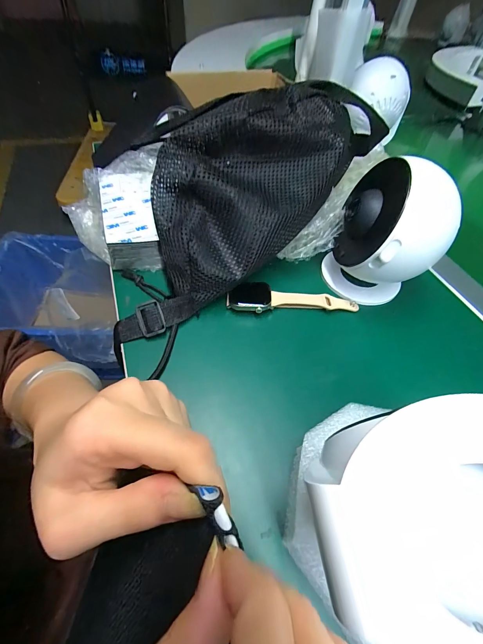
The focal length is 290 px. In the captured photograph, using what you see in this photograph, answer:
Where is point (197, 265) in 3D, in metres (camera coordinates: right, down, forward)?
(-0.037, -0.048, 0.247)

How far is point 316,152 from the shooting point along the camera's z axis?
0.28 meters

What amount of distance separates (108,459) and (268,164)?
26.9 centimetres

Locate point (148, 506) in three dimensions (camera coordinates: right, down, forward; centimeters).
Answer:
(-3.2, 6.4, 10.1)

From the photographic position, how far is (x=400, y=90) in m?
0.48

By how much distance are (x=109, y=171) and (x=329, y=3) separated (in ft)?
1.27

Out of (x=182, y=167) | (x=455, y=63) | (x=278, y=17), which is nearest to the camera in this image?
(x=182, y=167)

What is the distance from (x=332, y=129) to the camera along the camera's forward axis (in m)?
0.29

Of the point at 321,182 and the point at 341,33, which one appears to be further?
the point at 341,33

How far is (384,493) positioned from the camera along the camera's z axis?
98 mm

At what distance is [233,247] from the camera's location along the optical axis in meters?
0.26

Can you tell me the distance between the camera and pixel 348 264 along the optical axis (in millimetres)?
274

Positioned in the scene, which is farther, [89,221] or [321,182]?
[89,221]

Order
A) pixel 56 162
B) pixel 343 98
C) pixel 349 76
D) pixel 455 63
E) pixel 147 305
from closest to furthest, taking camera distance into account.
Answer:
pixel 147 305, pixel 343 98, pixel 349 76, pixel 455 63, pixel 56 162

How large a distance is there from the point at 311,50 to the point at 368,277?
0.41 meters

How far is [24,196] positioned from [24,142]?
233 mm

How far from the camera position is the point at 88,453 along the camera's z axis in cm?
10.1

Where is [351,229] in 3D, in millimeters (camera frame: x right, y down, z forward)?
(105, -88, 278)

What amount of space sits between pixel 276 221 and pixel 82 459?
0.23 meters

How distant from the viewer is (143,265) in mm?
309

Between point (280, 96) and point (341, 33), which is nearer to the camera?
point (280, 96)

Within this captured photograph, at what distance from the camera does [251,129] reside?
0.26 meters

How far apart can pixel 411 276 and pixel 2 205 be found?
182.4 centimetres
